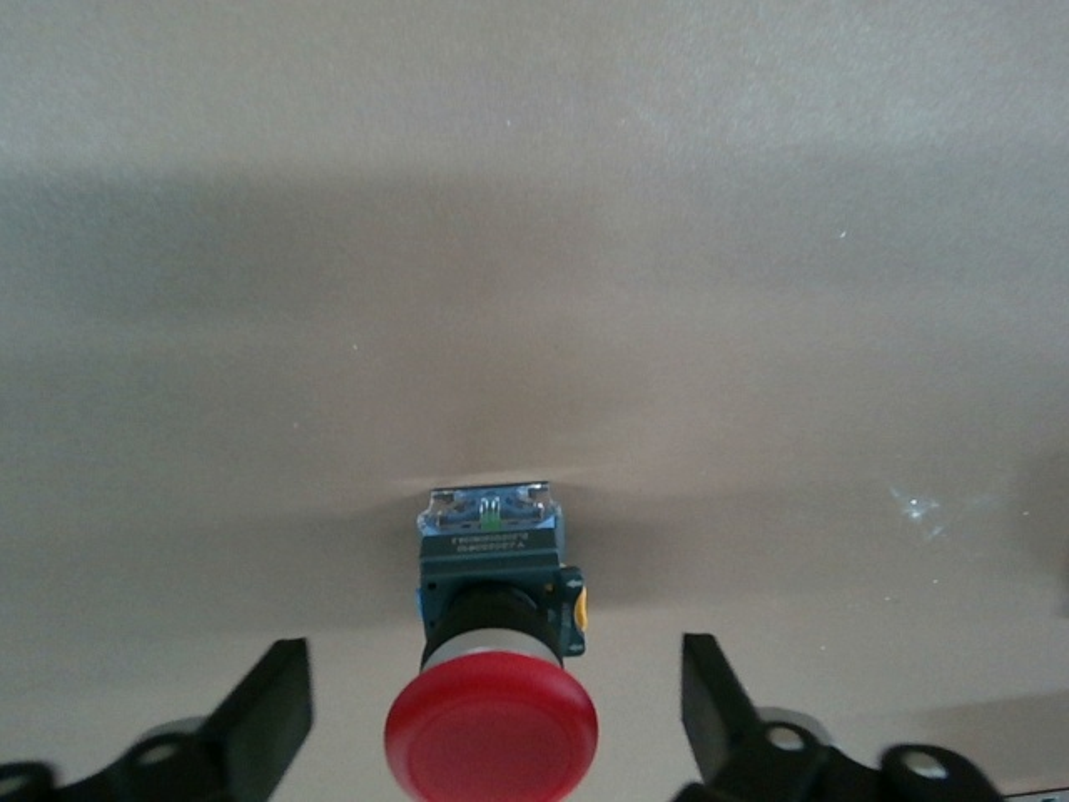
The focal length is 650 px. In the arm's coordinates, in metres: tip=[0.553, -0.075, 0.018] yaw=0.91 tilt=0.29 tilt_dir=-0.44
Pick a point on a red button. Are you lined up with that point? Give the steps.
Red button: pixel (491, 730)
Spot straight below the gripper: (497, 584)
Gap right in the picture ≈ 0.000 m
Gap up in the picture ≈ 0.024 m (measured parallel to the ground, though from here the point appears below the landing spot)
Picture right, in the arm's axes = (cos(yaw), sin(yaw)) = (cos(0.91), sin(0.91)) = (0.614, 0.790)
Picture up, in the arm's axes = (-sin(yaw), cos(yaw)) = (-0.790, 0.614)
Move = gap right × picture right + gap up × picture up = 0.000 × (0.614, 0.790) + 0.024 × (-0.790, 0.614) = (-0.019, 0.015) m
Goal = tip + move = (0.553, -0.075) + (-0.019, 0.015) = (0.534, -0.060) m
Length of the move = √((-0.019)² + 0.015²) = 0.024 m
Lined up (within 0.02 m)? 0.024 ≥ 0.02, so no
